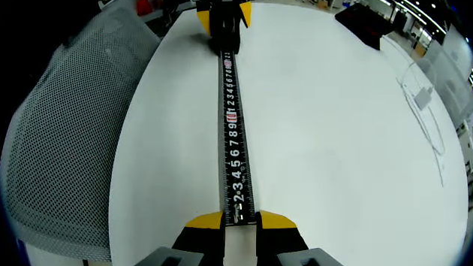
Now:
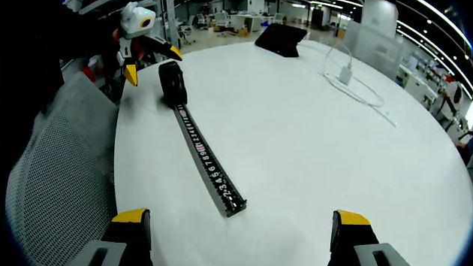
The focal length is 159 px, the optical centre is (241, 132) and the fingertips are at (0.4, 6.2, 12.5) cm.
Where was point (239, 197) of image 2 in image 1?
[251, 210]
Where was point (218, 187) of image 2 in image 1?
[232, 184]
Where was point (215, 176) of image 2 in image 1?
[234, 166]
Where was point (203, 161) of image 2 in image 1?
[227, 138]
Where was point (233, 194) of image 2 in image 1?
[246, 204]
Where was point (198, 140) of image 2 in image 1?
[233, 105]
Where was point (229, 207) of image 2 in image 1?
[232, 216]
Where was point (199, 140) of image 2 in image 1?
[234, 105]
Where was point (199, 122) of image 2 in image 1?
[243, 81]
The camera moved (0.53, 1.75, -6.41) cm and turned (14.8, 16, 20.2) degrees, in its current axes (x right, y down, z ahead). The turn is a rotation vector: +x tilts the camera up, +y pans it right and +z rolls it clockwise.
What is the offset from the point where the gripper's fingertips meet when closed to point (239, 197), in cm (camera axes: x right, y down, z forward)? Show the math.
Same point in image 1: (251, 210)
Lens distortion: small
Corrected for the turn = (251, 210) rotated by (-14.8, -16, -20.2) degrees = (244, 267)
Parallax in y = 267 - 197 = 70 px
Pixels from centre = 267 - 132 = 135 px
Depth = (focal length * move down - pixels from centre * move ahead) / parallax = (159 * 1.75 - 135 * (-6.41)) / 70 = (278.25 - (-865.35)) / 70 = 1143.6 / 70 = 16.3 cm
Right of the camera ≈ -0.2 cm
Down from the camera ≈ 7.0 cm
From the fingertips = (right, down, depth) - fingertips = (-0.2, 7.0, 16.3) - (0.4, 6.2, 12.5) = (-0.6, 0.8, 3.8) cm
Between the fingers? no
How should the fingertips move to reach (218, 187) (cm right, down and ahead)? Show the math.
Same point in image 1: (232, 184)
Lens distortion: small
Corrected for the turn = (232, 184) rotated by (-14.8, -16, -20.2) degrees = (213, 246)
Parallax in y = 246 - 187 = 59 px
Pixels from centre = 246 - 132 = 114 px
Depth = (focal length * move down - pixels from centre * move ahead) / parallax = (159 * 1.75 - 114 * (-6.41)) / 59 = (278.25 - (-730.74)) / 59 = 1008.99 / 59 = 17.1 cm
Right of the camera ≈ -2.6 cm
Down from the camera ≈ 6.2 cm
From the fingertips = (right, down, depth) - fingertips = (-2.6, 6.2, 17.1) - (0.4, 6.2, 12.5) = (-3.0, 0.0, 4.6) cm
Between the fingers? no
